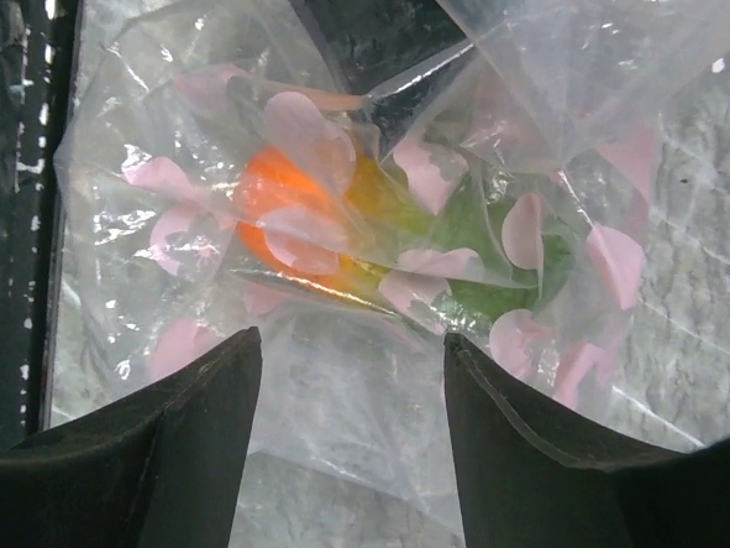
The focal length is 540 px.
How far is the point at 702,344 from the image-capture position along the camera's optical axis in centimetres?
24.0

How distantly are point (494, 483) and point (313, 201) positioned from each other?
13.9 centimetres

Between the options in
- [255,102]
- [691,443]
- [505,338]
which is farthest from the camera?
[691,443]

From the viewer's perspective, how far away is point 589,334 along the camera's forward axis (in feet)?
0.768

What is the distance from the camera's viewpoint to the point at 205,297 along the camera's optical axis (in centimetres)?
22.0

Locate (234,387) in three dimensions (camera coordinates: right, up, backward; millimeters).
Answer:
(-30, -26, -121)

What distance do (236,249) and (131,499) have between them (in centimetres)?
15.1

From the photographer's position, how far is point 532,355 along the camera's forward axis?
0.232 meters

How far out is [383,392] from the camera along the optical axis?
23.3 centimetres

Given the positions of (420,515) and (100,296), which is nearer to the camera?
(100,296)

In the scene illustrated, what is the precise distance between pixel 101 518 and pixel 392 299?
16.3 cm

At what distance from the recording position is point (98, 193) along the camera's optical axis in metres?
0.212

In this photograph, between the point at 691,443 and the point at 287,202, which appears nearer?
the point at 287,202

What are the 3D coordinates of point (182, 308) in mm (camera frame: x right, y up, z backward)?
(-75, -14, -221)

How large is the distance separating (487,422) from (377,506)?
0.552 ft

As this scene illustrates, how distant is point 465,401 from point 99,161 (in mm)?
173

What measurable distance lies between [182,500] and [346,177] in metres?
0.132

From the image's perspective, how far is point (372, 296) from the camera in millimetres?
219

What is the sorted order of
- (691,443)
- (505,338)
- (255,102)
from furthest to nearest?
(691,443)
(505,338)
(255,102)

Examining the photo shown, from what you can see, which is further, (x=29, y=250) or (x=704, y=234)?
(x=704, y=234)

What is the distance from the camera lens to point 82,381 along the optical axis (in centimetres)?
22.2

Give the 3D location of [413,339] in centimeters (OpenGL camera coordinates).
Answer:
(2.1, -2.8, -22.8)

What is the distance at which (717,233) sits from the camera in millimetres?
233
